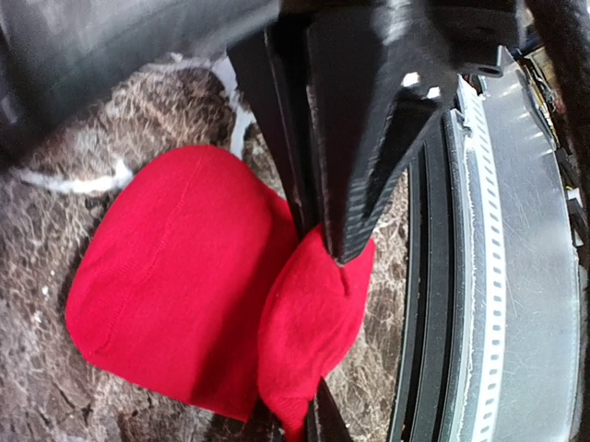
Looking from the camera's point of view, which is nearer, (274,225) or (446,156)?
(274,225)

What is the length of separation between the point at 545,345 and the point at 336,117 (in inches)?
14.15

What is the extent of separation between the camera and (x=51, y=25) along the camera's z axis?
2.0 centimetres

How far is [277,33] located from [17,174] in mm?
92

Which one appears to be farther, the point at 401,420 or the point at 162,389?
the point at 401,420

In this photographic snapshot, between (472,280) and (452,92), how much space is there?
0.448 feet

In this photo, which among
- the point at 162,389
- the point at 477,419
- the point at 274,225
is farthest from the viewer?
the point at 477,419

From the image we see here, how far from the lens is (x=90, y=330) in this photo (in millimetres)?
76

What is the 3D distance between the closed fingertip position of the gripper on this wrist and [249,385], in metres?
0.016

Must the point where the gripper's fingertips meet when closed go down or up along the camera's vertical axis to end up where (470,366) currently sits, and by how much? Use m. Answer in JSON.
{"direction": "down", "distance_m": 0.038}

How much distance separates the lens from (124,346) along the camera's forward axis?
0.080m

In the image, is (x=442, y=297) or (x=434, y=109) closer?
(x=434, y=109)

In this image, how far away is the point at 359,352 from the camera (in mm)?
127

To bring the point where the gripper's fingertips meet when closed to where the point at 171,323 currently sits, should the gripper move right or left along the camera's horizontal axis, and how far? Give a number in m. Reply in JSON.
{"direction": "left", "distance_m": 0.037}

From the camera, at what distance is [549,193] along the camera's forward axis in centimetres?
36.2

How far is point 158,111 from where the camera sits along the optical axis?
10.6cm

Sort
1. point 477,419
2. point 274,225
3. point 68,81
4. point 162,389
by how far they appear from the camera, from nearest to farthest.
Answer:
1. point 68,81
2. point 162,389
3. point 274,225
4. point 477,419

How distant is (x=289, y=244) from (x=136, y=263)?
0.054 metres

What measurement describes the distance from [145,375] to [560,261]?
50.4 centimetres

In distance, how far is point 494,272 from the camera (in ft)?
0.653

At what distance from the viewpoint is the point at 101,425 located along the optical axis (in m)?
0.073

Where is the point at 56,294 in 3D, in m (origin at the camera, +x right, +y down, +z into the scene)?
(-0.070, 0.022, 0.077)

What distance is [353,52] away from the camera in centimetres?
5.7

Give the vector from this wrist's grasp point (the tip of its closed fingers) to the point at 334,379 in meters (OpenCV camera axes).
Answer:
(0.017, 0.013, 0.027)

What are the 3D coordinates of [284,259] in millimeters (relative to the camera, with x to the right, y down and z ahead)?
(-1, 13, 112)

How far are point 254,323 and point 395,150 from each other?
2.89 inches

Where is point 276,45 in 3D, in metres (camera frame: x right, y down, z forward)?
(-0.003, -0.047, 0.075)
